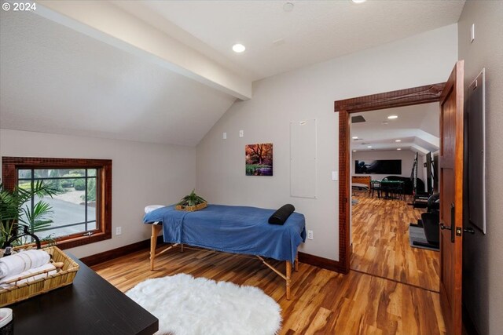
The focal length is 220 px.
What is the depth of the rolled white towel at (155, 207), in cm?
308.8
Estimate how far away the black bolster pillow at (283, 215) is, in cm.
243.8
